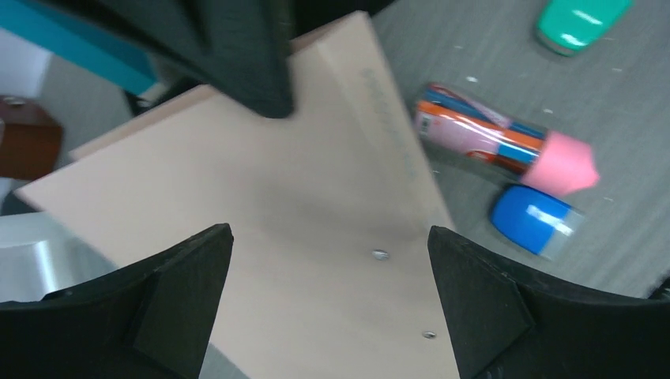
* **point <361, 350> range from camera:** 9 inches
* **point <332, 309> range from camera:** 8 inches
* **point <204, 103> range from camera:** 5 inches
* **point <118, 187> range from camera:** 7 inches
* **point <20, 275> range from camera:** 10 inches
* **point <346, 294> range from camera:** 8 inches
